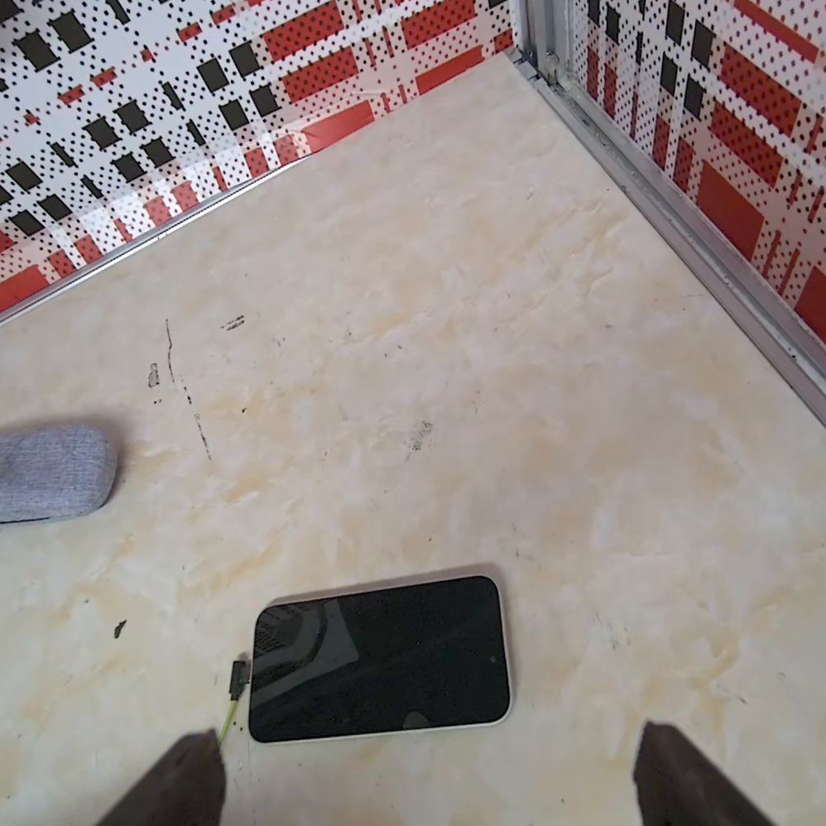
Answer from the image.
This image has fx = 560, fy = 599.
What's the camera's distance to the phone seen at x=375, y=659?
It's roughly 30.5 centimeters from the lens.

